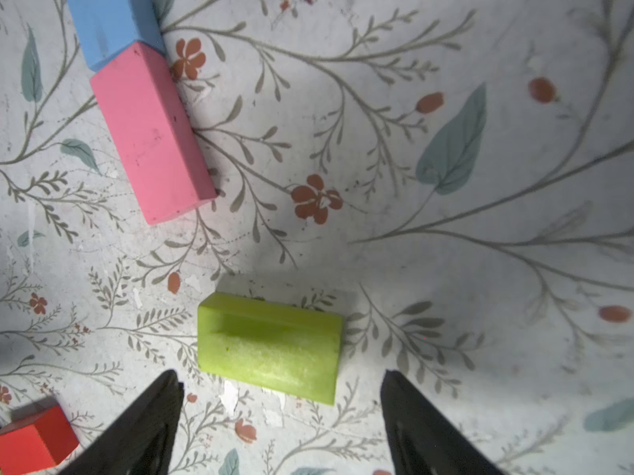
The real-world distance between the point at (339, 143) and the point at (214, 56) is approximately 6.1 centimetres.
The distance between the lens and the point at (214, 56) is 10.2 centimetres.
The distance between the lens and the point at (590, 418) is 10.8 centimetres.
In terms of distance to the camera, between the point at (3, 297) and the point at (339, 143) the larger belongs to the point at (3, 297).
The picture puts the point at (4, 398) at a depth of 16.6 centimetres.
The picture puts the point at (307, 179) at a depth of 10.6 centimetres.
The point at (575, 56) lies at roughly 8.8 centimetres from the camera.
